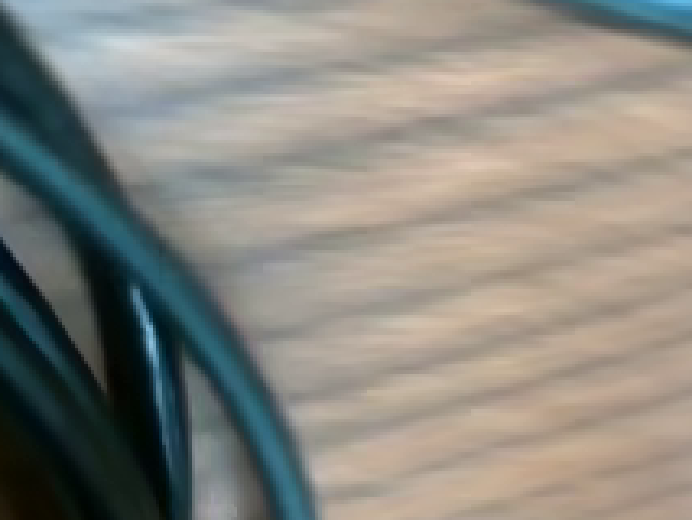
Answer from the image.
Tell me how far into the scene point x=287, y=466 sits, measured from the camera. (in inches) 3.8 in.
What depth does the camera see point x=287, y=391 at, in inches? 3.7 in.
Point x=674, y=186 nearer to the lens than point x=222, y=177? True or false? False.
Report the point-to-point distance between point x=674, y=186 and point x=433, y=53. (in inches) 1.3 in.
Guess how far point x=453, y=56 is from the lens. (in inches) 3.5 in.
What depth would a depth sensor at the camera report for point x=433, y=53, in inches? 3.4 in.
